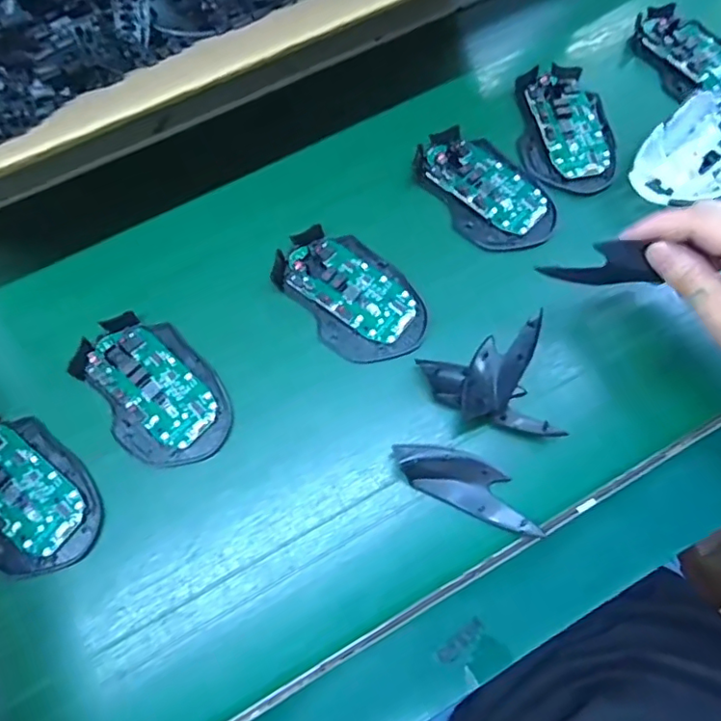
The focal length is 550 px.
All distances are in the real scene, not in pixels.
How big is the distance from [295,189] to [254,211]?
0.147 ft

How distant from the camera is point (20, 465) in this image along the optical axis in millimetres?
353

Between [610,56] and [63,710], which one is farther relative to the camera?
[610,56]

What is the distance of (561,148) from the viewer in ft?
1.40

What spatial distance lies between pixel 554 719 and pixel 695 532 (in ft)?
0.49

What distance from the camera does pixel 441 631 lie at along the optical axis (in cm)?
32.6

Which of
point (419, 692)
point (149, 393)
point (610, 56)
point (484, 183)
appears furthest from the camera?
point (610, 56)

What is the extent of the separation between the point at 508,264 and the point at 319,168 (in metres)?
0.20

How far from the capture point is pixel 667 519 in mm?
356

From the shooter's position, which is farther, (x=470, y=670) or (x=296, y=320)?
(x=296, y=320)

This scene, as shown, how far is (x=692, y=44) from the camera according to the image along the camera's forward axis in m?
0.46

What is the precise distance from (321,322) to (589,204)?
225mm

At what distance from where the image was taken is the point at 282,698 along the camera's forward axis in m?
0.32

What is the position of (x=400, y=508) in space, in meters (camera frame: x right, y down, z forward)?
(0.026, 0.095, 0.351)

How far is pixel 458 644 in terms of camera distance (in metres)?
0.32

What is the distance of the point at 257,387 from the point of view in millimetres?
382

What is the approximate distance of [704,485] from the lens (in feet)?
1.19

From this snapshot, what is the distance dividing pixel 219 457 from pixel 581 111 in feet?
1.26

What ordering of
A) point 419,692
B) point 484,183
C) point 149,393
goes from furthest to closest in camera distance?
1. point 484,183
2. point 149,393
3. point 419,692

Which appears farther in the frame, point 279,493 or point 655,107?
point 655,107

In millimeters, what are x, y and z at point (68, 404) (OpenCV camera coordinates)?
(-198, 30, 373)

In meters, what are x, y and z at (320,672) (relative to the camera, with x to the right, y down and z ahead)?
(-0.024, 0.184, 0.324)

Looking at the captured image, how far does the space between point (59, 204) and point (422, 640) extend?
48.1 cm
